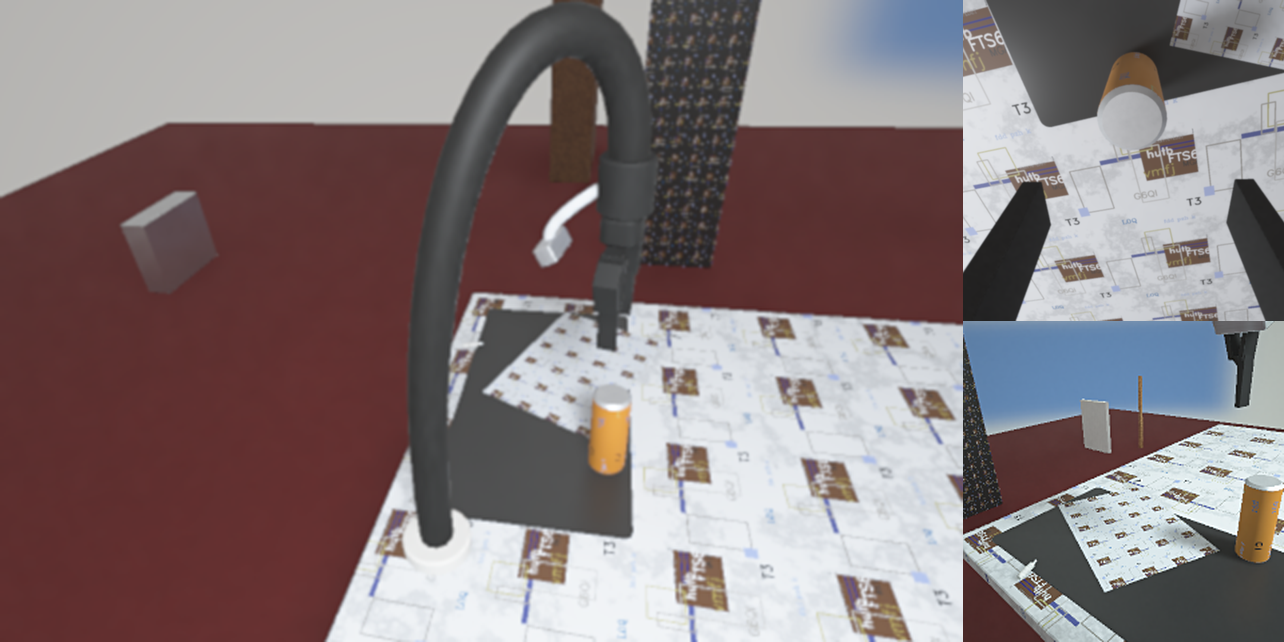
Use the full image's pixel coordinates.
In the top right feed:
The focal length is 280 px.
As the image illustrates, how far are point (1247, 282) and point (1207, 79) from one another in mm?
388

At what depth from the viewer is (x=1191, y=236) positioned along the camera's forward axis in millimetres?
456

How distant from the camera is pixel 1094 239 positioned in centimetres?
46.8

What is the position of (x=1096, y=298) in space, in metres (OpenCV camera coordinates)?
(-0.052, 0.265, 0.549)

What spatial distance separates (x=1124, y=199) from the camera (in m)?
0.424

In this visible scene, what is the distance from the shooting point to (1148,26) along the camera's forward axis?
0.984 ft

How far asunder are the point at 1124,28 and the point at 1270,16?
0.498 feet

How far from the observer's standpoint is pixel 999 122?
0.368 metres

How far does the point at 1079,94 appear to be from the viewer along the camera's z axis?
1.122 feet

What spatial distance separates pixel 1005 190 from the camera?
0.425 meters

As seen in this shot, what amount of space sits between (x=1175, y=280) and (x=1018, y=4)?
0.483 meters

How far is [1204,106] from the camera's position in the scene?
0.344 meters

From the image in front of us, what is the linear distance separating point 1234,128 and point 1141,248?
24.9 centimetres

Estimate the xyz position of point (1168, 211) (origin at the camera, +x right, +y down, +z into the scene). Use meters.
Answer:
(0.070, 0.078, 0.431)
